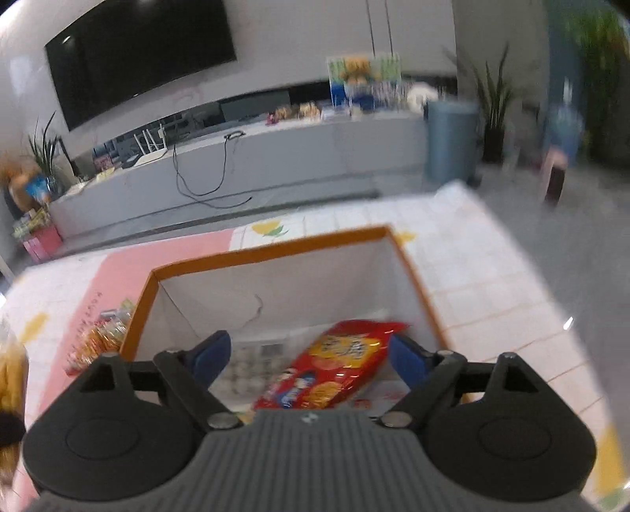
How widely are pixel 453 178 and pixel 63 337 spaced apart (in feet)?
5.018

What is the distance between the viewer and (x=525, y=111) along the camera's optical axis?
1447 millimetres

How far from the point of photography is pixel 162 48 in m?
1.084

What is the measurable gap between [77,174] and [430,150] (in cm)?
235.4

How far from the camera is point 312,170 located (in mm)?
1442

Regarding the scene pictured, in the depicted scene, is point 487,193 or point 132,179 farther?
point 132,179

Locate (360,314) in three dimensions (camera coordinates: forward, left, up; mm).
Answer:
(275, -46, -46)

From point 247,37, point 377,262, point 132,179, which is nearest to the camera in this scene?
point 377,262

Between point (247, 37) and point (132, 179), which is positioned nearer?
point (247, 37)

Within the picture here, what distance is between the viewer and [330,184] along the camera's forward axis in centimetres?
147.6

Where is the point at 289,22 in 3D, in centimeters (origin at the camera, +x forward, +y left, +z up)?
(114.4, 11.8, 127.2)

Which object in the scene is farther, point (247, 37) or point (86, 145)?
point (86, 145)

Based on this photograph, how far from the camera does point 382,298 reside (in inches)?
10.33

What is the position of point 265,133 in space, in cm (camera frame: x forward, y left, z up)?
(131.0, 22.7, 64.0)

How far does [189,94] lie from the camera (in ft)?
4.481

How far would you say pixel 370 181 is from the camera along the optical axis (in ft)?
4.741

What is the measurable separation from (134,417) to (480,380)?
0.096m

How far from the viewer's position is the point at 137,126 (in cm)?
144.4

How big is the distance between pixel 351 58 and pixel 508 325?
1.554m

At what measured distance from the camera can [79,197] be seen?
1.412 meters

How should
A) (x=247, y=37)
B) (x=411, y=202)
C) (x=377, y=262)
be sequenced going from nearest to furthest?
1. (x=377, y=262)
2. (x=411, y=202)
3. (x=247, y=37)

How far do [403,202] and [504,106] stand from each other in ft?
5.325

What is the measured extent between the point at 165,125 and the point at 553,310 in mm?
1911
